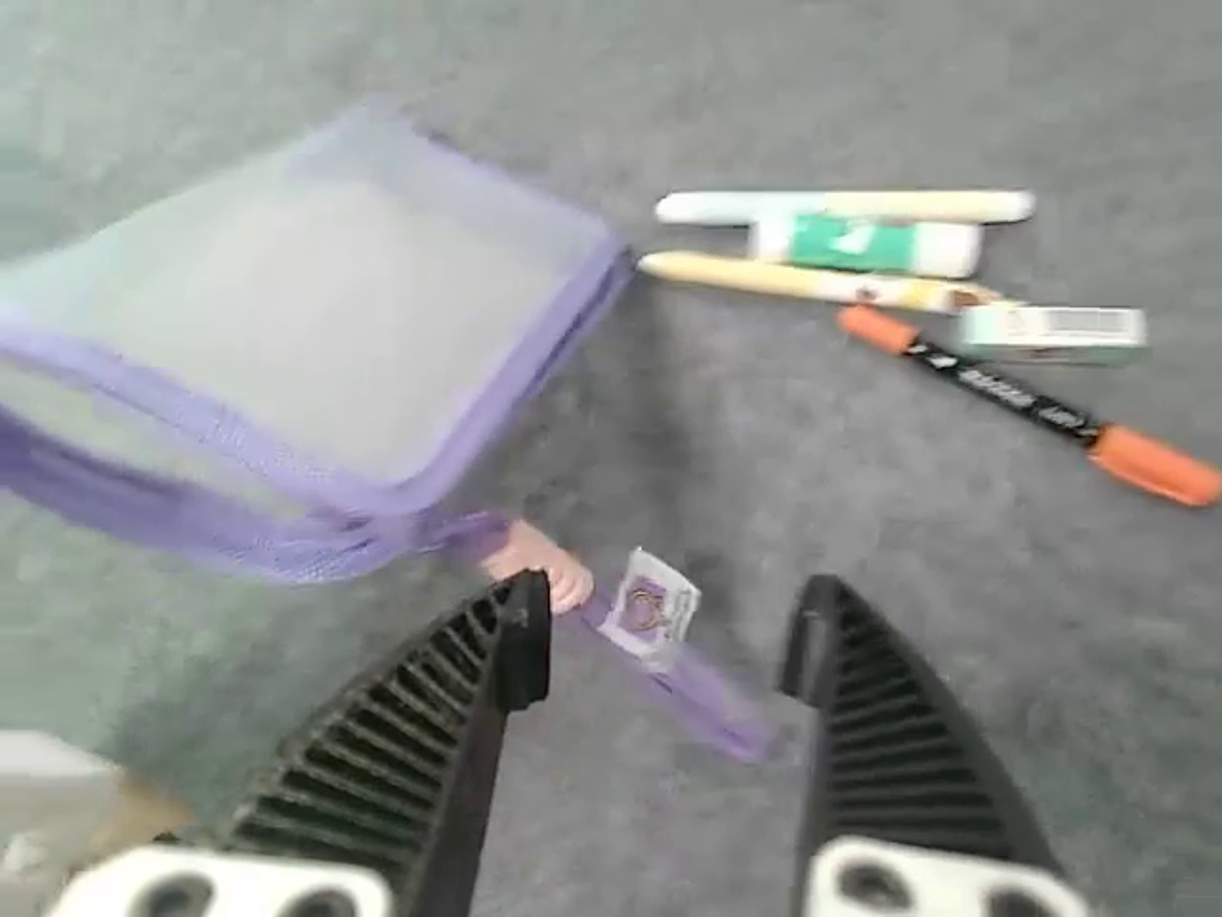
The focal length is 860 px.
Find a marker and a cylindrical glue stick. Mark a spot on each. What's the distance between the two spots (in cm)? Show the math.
Marker: at (701, 209), depth ≈ 34.9 cm
Cylindrical glue stick: at (846, 243), depth ≈ 32.6 cm
Offset in the image plane ≈ 5.6 cm
Depth offset = 34.9 - 32.6 = 2.3 cm
Straight-line distance = √(offset in the image plane² + depth offset²) = √(5.6² + 2.3²) = 6.1 cm
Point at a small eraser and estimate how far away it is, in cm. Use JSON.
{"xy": [1007, 333], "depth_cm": 31.1}
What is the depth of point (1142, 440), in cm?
29.8
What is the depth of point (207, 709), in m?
0.300
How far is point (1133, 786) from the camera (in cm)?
27.0
